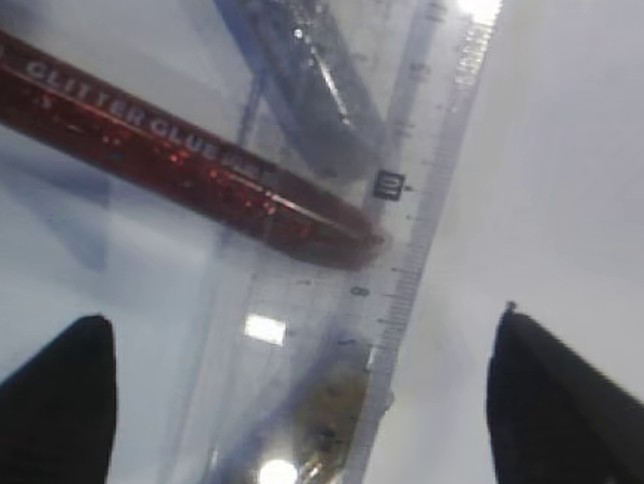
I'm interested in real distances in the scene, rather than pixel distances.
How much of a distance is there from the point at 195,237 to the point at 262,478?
50mm

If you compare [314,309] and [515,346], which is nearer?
[515,346]

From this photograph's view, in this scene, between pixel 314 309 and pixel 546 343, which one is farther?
pixel 314 309

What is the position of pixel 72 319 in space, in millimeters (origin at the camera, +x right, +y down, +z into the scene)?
(-48, 15, 141)

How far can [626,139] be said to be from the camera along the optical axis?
5.56 inches

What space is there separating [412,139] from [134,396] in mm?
75

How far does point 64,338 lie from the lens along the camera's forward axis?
4.23 inches

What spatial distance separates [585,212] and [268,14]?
0.073m

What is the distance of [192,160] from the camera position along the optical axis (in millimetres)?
123

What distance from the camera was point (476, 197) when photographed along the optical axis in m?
0.142

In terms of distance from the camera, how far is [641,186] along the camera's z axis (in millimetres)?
145

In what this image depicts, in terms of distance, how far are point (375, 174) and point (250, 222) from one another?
24 millimetres

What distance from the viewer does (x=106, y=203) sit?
13.5 cm

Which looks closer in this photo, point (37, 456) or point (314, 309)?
point (37, 456)

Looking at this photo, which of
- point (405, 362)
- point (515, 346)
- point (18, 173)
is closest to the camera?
point (515, 346)

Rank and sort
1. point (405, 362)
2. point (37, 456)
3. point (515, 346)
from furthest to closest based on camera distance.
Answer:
1. point (405, 362)
2. point (515, 346)
3. point (37, 456)

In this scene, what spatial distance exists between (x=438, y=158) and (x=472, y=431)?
0.197ft

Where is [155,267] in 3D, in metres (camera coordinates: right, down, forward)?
(-0.032, 0.005, 0.140)

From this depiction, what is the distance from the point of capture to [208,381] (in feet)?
0.486

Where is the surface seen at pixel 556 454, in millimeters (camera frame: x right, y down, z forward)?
(30, 27, 98)

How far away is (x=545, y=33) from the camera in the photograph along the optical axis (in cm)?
13.3

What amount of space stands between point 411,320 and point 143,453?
6.1 centimetres

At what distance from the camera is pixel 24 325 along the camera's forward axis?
0.462 feet
